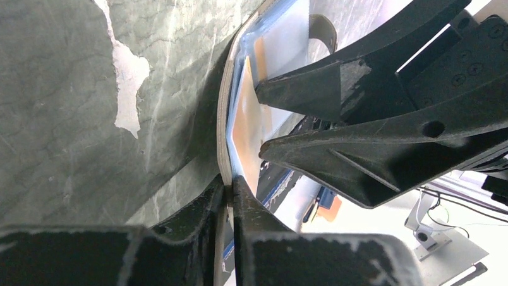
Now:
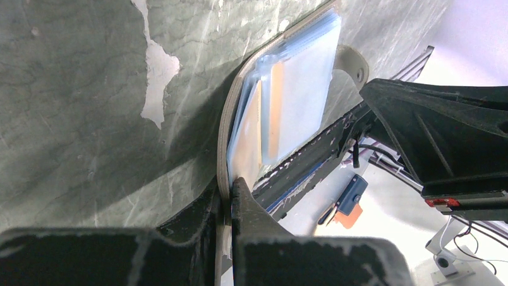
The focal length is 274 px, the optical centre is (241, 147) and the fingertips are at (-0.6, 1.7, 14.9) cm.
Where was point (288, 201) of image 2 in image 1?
[273, 202]
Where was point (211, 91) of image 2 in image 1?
[185, 93]
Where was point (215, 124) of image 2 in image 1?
[193, 128]
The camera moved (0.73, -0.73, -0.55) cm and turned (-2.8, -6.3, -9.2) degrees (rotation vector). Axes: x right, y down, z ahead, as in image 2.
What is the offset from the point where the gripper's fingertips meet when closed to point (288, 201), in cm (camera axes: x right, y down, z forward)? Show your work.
Match in image 1: (273, 202)
Lens distortion: small
With the camera's turn undone = (273, 202) rotated by (2.8, 6.3, 9.2) degrees = (295, 196)
Parallax in x = 295 - 288 = 7 px, too small to triangulate
Estimated depth ≈ 33.9 cm
Right of the camera = (x - centre x) * depth / focal length = (288 - 241) * 33.9 / 274 = 5.8 cm
Down from the camera = (y - centre y) * depth / focal length = (201 - 147) * 33.9 / 274 = 6.7 cm
From the fingertips = (right, down, depth) - fingertips = (5.8, 6.7, 33.9) - (-0.6, 1.7, 14.9) = (6.4, 5.0, 19.0) cm
Between the fingers? no
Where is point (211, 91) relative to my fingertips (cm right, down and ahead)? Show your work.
Match in image 1: (185, 93)
Lens distortion: small
With the camera's turn undone = (185, 93) rotated by (2.8, 6.3, 9.2) degrees = (226, 74)
Parallax in y = 74 - 91 = -17 px
Pixels from centre = 74 - 147 = -73 px
Depth = (focal length * move down - pixels from centre * move ahead) / parallax = (274 * (-0.73) - (-73) * (-0.55)) / (-17) = (-200.02 - 40.15) / (-17) = -240.17 / (-17) = 14.1 cm
Right of the camera = (x - centre x) * depth / focal length = (211 - 241) * 14.1 / 274 = -1.5 cm
Down from the camera = (y - centre y) * depth / focal length = (91 - 147) * 14.1 / 274 = -2.9 cm
From the fingertips = (right, down, depth) - fingertips = (-1.5, -2.9, 14.1) - (-0.6, 1.7, 14.9) = (-0.9, -4.6, -0.8) cm
Between the fingers? no
